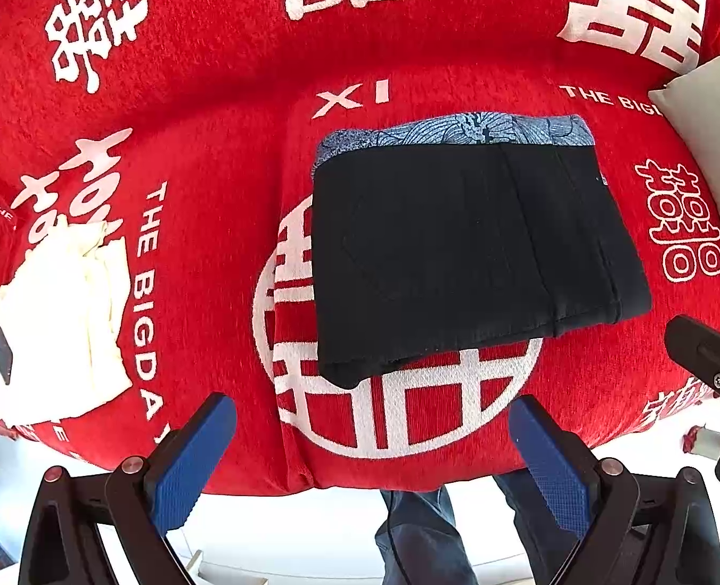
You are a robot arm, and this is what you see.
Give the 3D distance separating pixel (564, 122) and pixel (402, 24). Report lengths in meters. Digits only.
0.222
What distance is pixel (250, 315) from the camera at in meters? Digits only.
0.325
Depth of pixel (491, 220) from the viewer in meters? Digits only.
0.224
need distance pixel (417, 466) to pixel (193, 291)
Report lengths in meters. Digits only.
0.294
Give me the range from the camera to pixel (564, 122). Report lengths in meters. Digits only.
0.226
